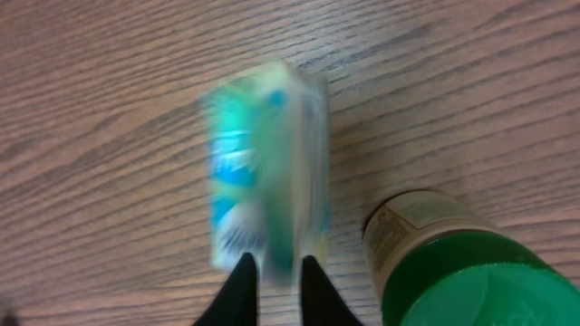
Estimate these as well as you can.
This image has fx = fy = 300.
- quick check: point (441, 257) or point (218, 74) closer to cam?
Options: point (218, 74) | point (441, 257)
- point (441, 257)
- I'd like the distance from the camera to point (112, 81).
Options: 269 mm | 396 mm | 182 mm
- 182 mm
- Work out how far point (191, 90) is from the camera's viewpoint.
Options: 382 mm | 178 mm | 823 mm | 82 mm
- 178 mm
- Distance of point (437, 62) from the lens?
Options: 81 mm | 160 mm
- 160 mm
